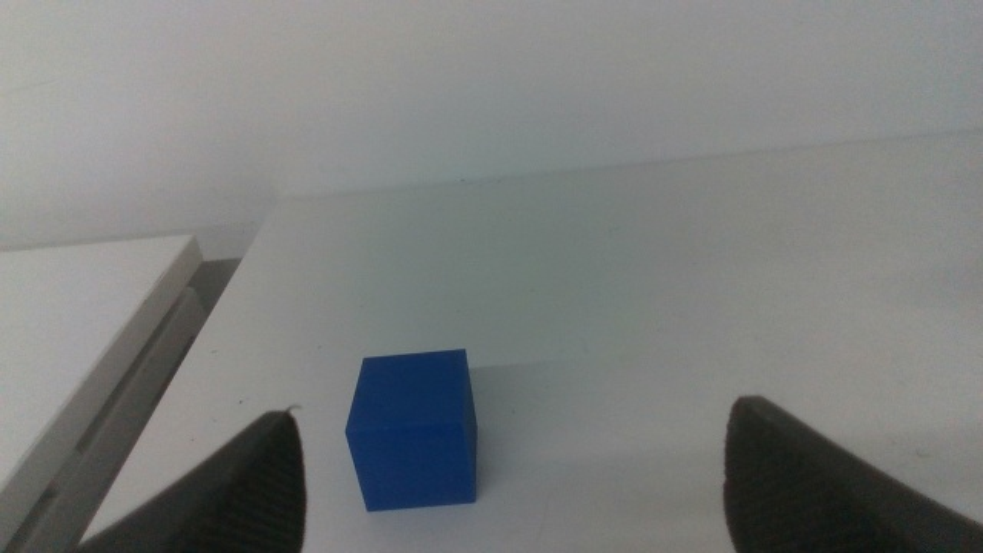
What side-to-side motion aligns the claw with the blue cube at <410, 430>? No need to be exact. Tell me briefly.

4 cm left, approximately.

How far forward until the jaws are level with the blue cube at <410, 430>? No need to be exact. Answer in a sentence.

The blue cube at <410, 430> is 15 cm ahead.

